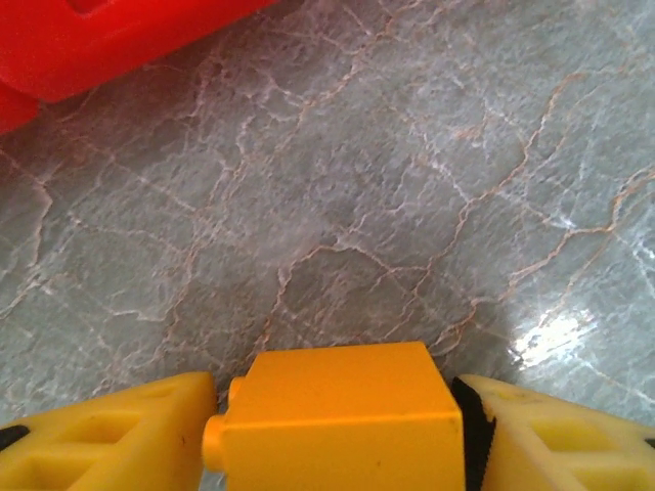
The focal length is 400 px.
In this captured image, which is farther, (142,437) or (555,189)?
(555,189)

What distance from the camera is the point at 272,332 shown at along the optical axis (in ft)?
0.309

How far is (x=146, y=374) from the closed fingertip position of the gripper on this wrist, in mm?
44

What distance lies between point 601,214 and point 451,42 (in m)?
0.050

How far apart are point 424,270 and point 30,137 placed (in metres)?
0.095

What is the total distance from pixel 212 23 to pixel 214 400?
8.1 centimetres

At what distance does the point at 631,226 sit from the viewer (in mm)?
87

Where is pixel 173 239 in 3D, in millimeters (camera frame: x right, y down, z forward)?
(-34, -2, 92)

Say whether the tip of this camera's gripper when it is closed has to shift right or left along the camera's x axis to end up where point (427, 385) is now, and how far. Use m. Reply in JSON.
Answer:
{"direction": "right", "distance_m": 0.017}

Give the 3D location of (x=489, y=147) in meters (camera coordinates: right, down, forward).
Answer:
(0.036, -0.021, 0.087)

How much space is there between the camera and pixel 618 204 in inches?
3.42

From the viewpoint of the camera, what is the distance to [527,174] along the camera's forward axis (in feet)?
0.286

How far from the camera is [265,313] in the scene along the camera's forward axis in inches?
3.68

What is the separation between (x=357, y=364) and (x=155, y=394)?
0.137 feet

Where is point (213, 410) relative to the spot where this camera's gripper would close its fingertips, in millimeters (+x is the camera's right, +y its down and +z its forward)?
(-28, 5, 4)

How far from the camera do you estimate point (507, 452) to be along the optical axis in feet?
0.211

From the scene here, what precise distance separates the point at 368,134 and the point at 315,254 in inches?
1.14

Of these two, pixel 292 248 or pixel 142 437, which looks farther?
pixel 292 248

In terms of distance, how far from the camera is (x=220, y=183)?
0.297 feet

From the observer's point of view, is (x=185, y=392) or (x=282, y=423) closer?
(x=282, y=423)

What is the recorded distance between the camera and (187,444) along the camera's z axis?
0.270 feet

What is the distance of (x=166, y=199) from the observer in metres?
0.091

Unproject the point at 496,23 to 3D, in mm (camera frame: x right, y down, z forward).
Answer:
(37, -47, 84)

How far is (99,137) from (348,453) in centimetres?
8.4
